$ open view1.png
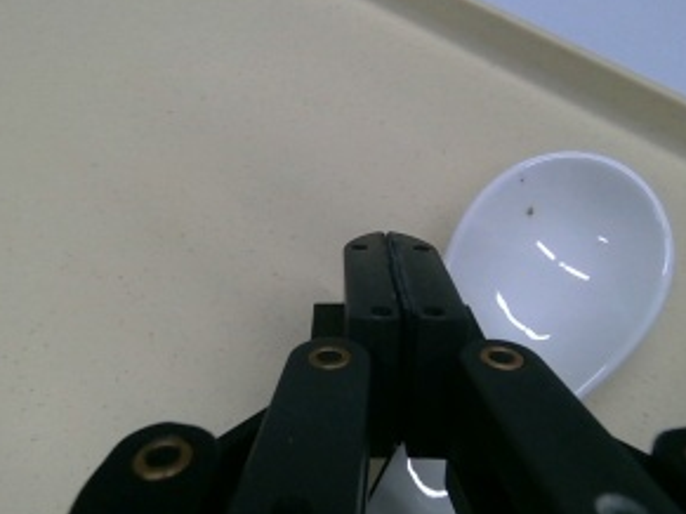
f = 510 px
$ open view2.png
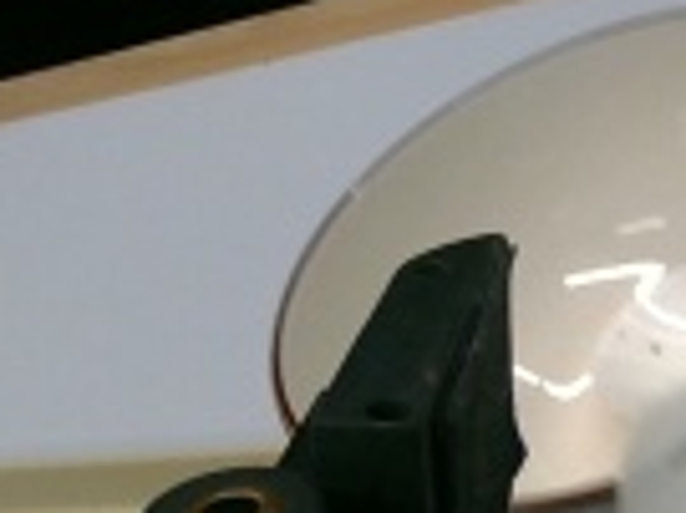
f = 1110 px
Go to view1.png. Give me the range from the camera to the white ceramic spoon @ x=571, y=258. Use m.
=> ~0.126 meters
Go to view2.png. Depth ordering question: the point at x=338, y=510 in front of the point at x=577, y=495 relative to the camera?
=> yes
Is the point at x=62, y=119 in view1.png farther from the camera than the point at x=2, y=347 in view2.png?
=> no
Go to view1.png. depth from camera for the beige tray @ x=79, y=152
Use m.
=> ~0.138 meters
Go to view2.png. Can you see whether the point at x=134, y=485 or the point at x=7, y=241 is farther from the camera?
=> the point at x=7, y=241
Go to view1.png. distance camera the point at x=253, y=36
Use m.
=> ~0.161 meters
